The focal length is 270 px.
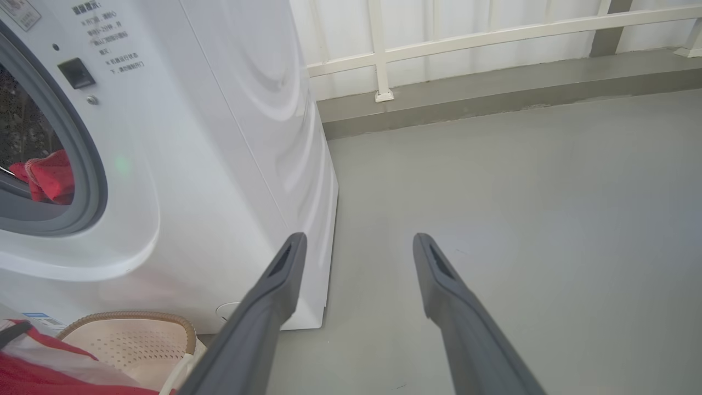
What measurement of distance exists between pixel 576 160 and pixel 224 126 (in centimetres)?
76.9

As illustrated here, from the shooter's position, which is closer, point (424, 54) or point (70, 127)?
point (70, 127)

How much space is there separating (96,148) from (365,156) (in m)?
0.66

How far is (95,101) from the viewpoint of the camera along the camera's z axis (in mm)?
210

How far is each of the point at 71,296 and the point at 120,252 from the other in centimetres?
16.4

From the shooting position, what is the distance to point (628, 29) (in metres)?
0.87

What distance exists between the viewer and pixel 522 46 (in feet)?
3.01

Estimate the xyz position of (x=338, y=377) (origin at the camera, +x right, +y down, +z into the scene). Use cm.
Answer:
(-1.8, 26.7, 38.7)

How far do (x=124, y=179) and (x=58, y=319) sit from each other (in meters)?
0.43

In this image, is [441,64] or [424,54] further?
[441,64]

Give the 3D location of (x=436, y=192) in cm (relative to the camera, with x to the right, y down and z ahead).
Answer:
(20.8, -0.8, 64.5)

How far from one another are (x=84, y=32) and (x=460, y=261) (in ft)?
1.80

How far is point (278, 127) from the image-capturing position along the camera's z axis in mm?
343

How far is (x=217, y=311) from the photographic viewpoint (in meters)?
0.40

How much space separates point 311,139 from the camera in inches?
19.12

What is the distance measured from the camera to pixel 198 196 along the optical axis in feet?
0.82

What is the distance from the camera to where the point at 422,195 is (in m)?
0.65

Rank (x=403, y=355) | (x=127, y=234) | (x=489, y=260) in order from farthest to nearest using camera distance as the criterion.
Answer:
1. (x=489, y=260)
2. (x=403, y=355)
3. (x=127, y=234)

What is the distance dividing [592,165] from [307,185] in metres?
0.66

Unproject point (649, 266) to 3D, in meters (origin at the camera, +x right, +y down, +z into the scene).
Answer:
(0.480, 0.114, 0.406)

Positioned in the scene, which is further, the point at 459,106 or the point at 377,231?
the point at 459,106

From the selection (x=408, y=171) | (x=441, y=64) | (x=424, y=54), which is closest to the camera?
(x=408, y=171)

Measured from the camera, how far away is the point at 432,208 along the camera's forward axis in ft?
2.00
